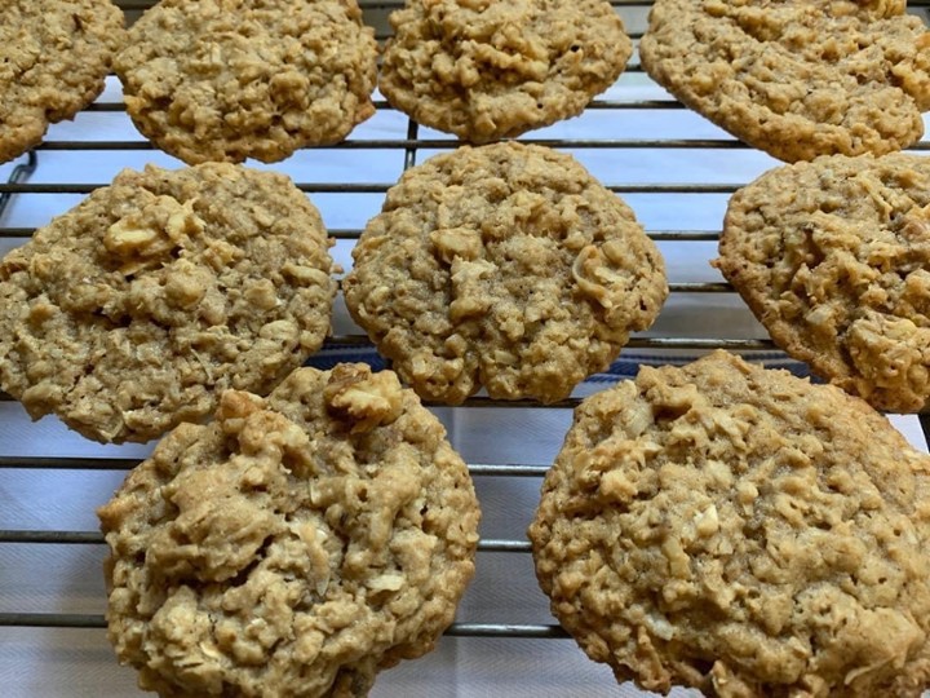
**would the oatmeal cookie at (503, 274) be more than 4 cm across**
Yes

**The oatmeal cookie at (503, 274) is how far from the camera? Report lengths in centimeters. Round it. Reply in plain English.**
29 cm.

